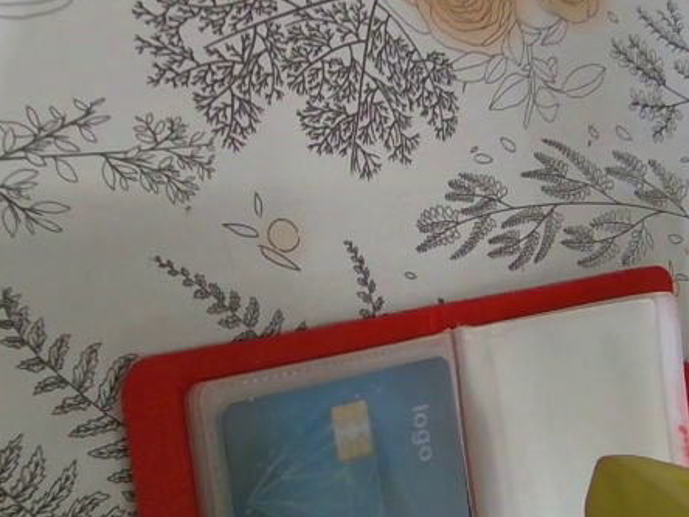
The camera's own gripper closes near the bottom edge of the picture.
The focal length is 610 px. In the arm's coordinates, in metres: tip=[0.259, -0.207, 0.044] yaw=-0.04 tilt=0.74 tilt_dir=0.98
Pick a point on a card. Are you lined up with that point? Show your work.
Card: at (349, 486)
Going straight down, the gripper lands at: (240, 474)
Offset right in the image ~ 0.023 m
Offset up in the image ~ -0.004 m
Image right, in the arm's axes = (cos(yaw), sin(yaw)) = (cos(-0.04), sin(-0.04)) = (0.999, -0.040)
Image up, in the arm's axes = (-sin(yaw), cos(yaw)) = (0.040, 0.999)
Move = offset right * image right + offset up * image up = 0.023 * (0.999, -0.040) + (-0.004) * (0.040, 0.999) = (0.023, -0.005) m
Target = tip + move = (0.259, -0.207) + (0.023, -0.005) = (0.282, -0.212) m
Distance to move = sqrt(0.023**2 + (-0.005)**2) = 0.024 m
Lined up (within 0.02 m)? 0.024 >= 0.02, so no
